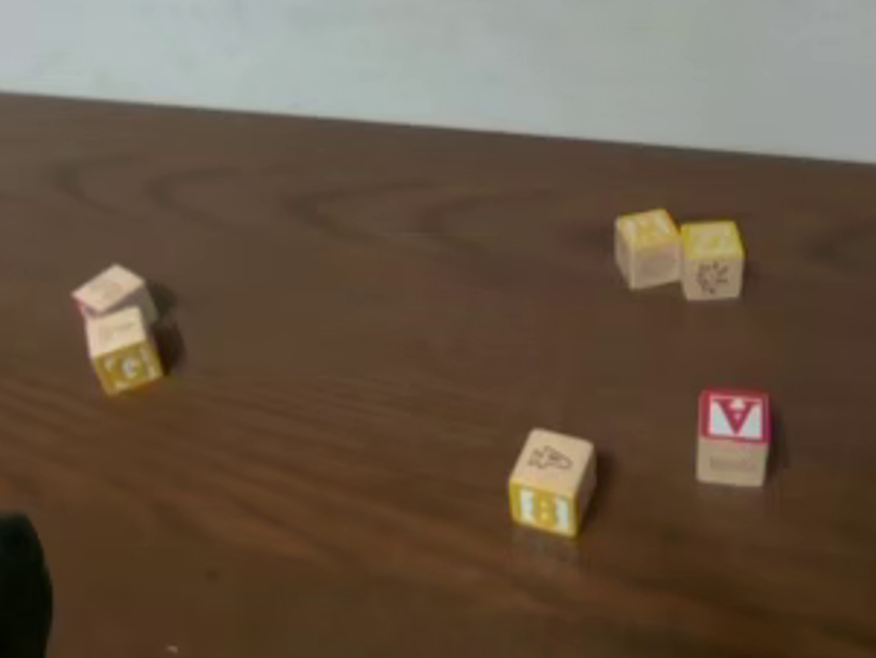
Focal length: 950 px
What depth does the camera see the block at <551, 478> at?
0.401 m from the camera.
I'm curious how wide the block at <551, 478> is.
0.035 m wide.
